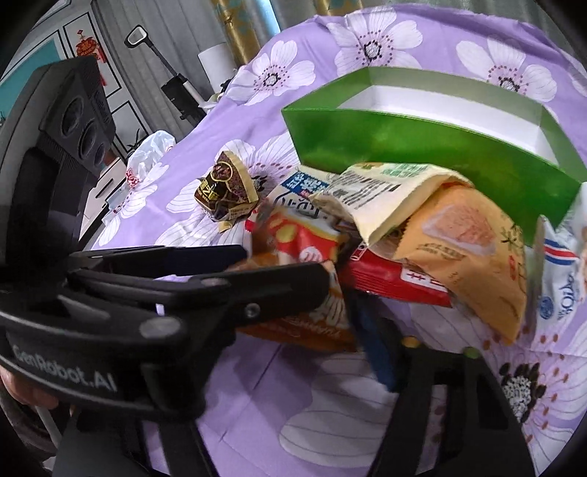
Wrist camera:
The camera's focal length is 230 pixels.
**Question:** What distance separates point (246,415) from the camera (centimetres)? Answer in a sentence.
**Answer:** Relative to the camera, point (246,415) sits at a depth of 9.6 centimetres.

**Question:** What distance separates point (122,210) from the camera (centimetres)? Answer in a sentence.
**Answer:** Relative to the camera, point (122,210) sits at a depth of 32.5 centimetres.

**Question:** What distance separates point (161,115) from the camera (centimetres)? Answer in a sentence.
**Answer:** Relative to the camera, point (161,115) sits at a depth of 161.4 centimetres.

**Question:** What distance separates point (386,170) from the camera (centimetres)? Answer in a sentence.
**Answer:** Relative to the camera, point (386,170) sits at a depth of 13.3 centimetres.

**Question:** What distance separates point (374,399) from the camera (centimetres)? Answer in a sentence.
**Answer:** Relative to the camera, point (374,399) sits at a depth of 8.6 centimetres.

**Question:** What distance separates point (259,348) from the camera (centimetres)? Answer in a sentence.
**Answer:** Relative to the camera, point (259,348) sits at a depth of 12.3 centimetres.

